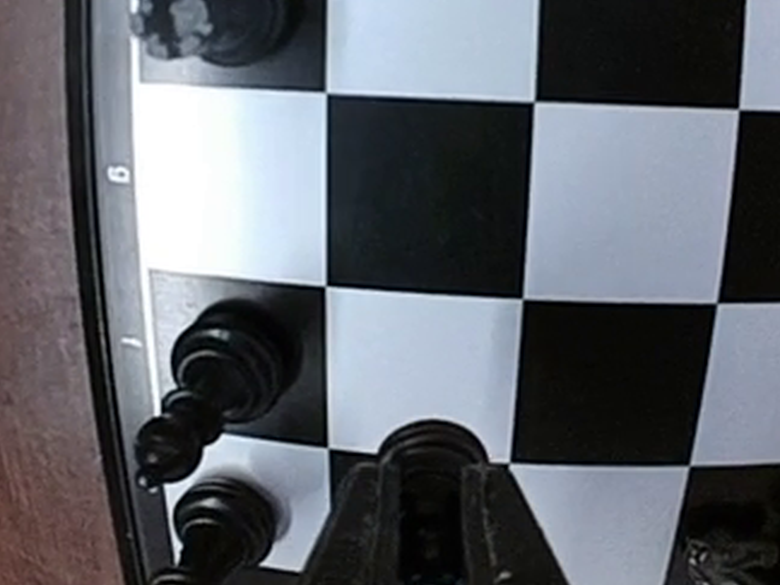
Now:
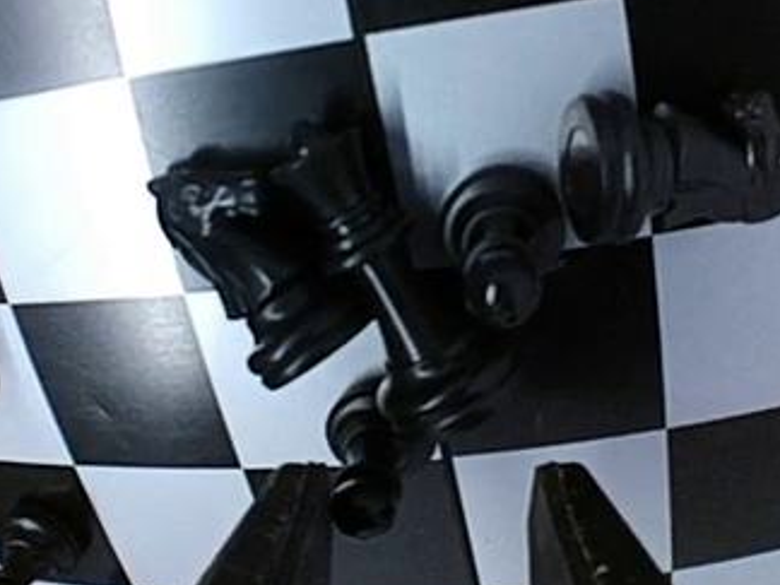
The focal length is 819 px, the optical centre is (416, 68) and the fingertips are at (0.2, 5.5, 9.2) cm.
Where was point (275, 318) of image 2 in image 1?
out of view
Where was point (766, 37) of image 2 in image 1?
out of view
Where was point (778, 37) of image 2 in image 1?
out of view
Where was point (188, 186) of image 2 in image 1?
[734, 549]
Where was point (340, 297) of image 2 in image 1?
out of view
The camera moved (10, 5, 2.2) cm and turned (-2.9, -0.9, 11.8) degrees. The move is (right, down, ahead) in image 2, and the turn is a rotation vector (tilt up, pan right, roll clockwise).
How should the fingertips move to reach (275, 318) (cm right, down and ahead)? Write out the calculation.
Same point in image 1: out of view, so can't triangulate
Estimated depth ≈ 9.5 cm
Right of the camera = (x - centre x) · depth / focal length = (275 - 416) · 9.5 / 819 = -1.6 cm
Down from the camera = (y - centre y) · depth / focal length = (318 - 68) · 9.5 / 819 = 2.9 cm
Offset = (right, down, depth) - fingertips = (-1.6, 2.9, 9.5) - (0.2, 5.5, 9.2) = (-1.8, -2.6, 0.3) cm
Would closing now pinch that exact spot? no
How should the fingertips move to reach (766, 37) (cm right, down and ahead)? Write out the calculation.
Same point in image 1: out of view, so can't triangulate
Estimated depth ≈ 9.5 cm
Right of the camera ≈ 4.3 cm
Down from the camera ≈ -0.4 cm
Offset = (right, down, depth) - fingertips = (4.3, -0.4, 9.5) - (0.2, 5.5, 9.2) = (4.1, -5.9, 0.3) cm
Would closing now pinch that exact spot? no
